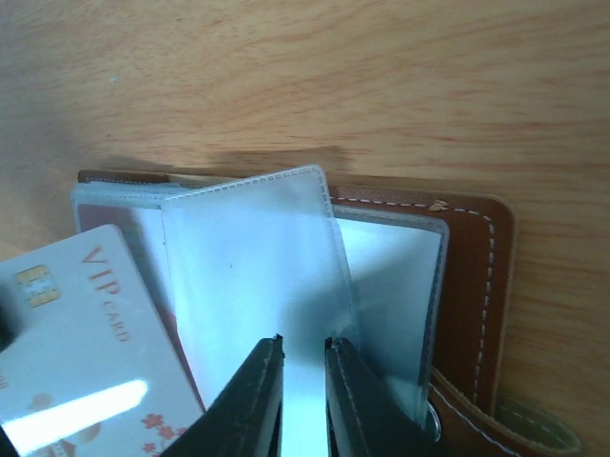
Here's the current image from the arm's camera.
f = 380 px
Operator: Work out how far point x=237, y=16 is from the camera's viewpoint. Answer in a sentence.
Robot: In camera coordinates, point x=237, y=16 has a depth of 0.097 m.
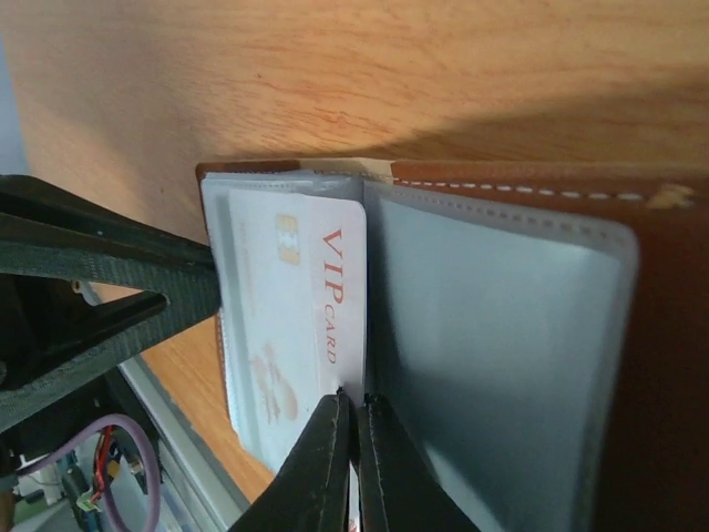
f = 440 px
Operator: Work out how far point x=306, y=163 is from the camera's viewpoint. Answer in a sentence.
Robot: In camera coordinates, point x=306, y=163 has a depth of 0.113 m.
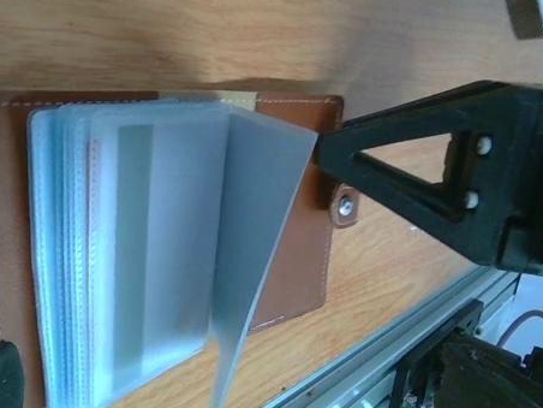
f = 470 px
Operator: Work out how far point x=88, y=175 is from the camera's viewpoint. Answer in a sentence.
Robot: In camera coordinates, point x=88, y=175 has a depth of 0.115 m.
